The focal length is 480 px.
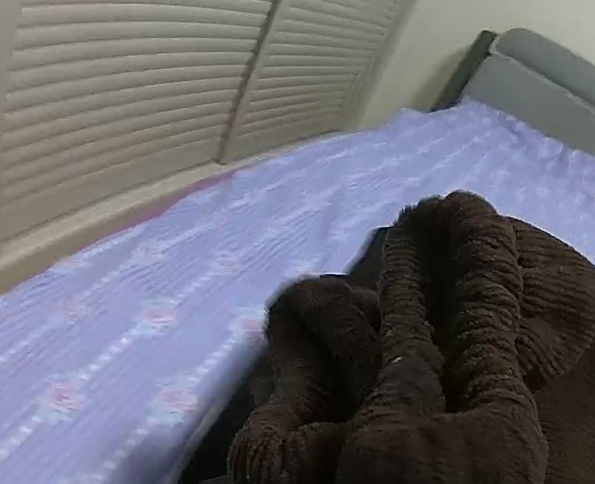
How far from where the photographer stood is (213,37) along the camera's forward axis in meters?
1.171

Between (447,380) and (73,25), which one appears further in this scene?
(73,25)

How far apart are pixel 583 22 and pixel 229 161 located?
151.9 centimetres

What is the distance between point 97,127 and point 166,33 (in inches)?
10.33

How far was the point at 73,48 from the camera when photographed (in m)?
0.839

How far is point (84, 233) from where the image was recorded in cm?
114.8

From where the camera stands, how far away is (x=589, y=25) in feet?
5.216

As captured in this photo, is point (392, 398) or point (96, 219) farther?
point (96, 219)

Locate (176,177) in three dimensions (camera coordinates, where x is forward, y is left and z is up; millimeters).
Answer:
(1397, 361, 195)

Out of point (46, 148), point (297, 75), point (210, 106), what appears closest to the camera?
point (46, 148)

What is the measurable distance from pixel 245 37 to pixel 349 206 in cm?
95.8

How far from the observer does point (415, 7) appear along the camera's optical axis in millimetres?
1938

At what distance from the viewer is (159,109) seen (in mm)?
1171

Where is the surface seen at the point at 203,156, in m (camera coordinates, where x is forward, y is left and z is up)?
(1.473, 0.294, 0.268)

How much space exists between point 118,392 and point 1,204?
850 mm

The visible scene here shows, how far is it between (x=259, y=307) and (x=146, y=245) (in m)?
0.108

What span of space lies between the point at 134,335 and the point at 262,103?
4.443ft

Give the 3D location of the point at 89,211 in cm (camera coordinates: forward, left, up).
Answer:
(116.1, 53.6, 9.1)

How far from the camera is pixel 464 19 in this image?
1847 millimetres

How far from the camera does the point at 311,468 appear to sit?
0.229 feet

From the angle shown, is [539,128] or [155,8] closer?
[155,8]

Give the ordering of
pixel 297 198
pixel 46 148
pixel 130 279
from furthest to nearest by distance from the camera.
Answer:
pixel 46 148, pixel 297 198, pixel 130 279

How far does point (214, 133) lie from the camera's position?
4.748ft
